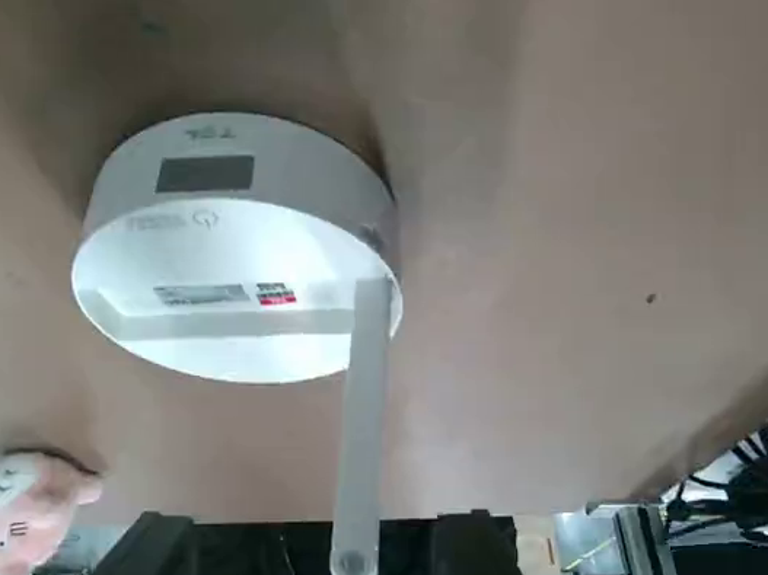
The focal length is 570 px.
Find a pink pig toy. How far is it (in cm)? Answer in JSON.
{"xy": [21, 507], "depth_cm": 40.5}
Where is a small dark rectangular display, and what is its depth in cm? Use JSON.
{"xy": [198, 173], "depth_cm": 16.2}
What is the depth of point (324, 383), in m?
0.341
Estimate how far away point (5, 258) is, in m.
0.235
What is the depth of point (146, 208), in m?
0.160
